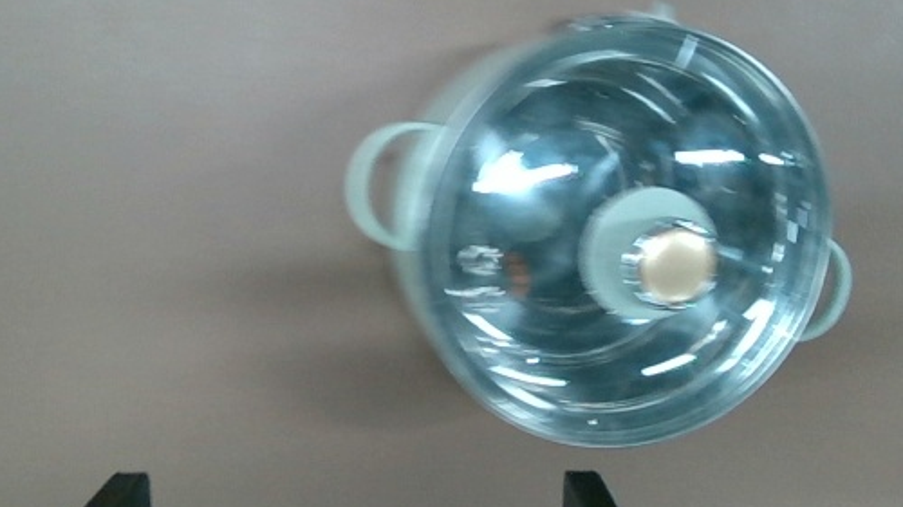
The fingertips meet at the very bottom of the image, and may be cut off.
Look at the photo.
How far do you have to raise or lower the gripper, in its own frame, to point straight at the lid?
Up 0.9 in
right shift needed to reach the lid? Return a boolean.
True
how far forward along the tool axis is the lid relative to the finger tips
Around 7.2 in
